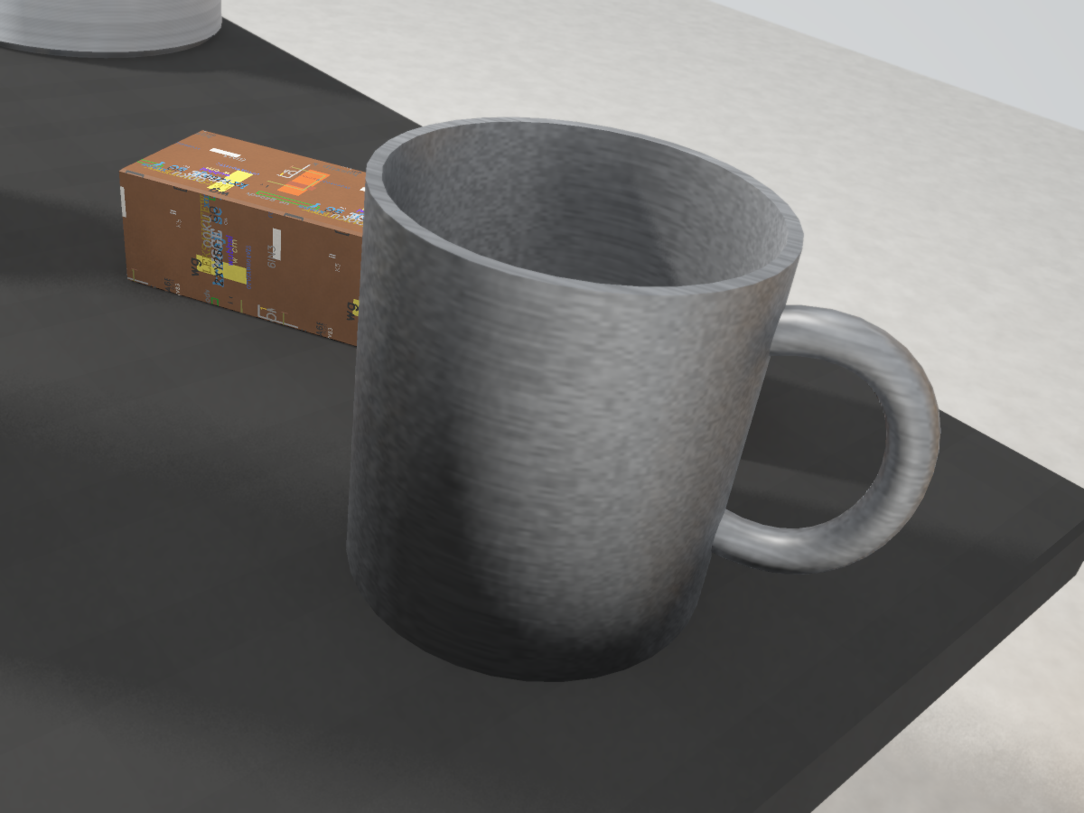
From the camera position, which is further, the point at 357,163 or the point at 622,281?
the point at 357,163

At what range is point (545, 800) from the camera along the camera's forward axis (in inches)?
7.69

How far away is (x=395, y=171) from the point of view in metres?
0.214

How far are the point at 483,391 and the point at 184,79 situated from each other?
1.261ft

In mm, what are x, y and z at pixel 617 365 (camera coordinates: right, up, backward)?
(13, 7, -178)

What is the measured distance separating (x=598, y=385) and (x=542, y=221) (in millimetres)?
81

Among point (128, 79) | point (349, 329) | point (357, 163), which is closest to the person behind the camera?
point (349, 329)

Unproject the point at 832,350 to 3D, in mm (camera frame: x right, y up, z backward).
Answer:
(54, 10, -200)

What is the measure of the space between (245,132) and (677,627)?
0.317 metres

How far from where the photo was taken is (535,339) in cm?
17.6

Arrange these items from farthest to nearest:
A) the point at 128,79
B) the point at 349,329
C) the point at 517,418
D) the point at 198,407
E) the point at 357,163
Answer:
the point at 128,79, the point at 357,163, the point at 349,329, the point at 198,407, the point at 517,418

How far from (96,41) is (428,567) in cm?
40.1

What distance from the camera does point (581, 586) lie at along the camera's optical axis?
8.09 inches

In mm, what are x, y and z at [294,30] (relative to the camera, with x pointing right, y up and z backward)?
(-882, 1344, -3814)

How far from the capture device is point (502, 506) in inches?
7.70

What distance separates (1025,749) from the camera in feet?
4.674

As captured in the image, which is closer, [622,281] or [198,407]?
[622,281]

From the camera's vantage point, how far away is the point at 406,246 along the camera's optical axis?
18.1 centimetres

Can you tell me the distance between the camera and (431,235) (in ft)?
0.589

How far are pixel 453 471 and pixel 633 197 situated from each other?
0.282 feet

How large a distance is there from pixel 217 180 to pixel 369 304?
0.465ft

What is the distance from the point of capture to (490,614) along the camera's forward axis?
21.0cm
